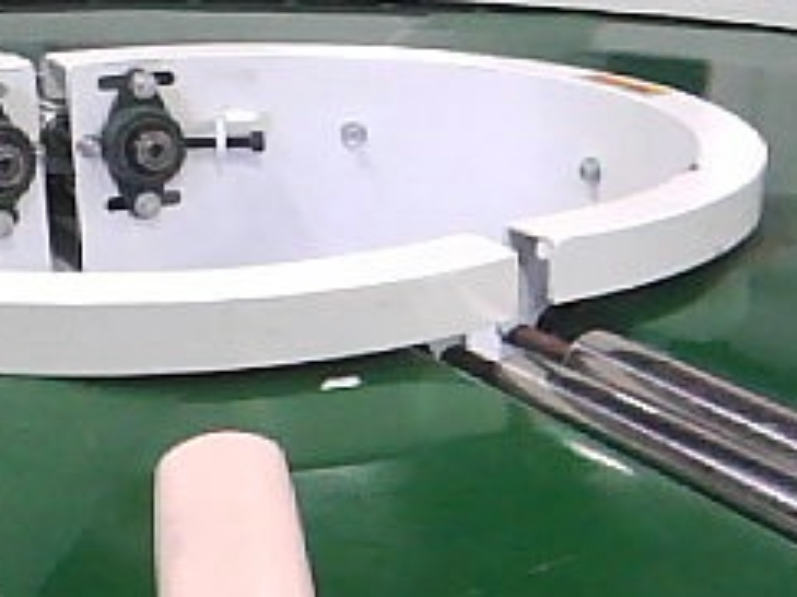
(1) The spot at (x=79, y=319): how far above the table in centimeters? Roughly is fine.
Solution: The spot at (x=79, y=319) is 3 cm above the table.
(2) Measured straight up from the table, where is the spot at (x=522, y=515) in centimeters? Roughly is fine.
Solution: Relative to the table, the height of the spot at (x=522, y=515) is 0 cm.
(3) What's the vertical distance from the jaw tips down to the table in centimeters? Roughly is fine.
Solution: The fingertips are 18 cm off the table.
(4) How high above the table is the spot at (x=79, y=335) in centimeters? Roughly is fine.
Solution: Relative to the table, the height of the spot at (x=79, y=335) is 2 cm.
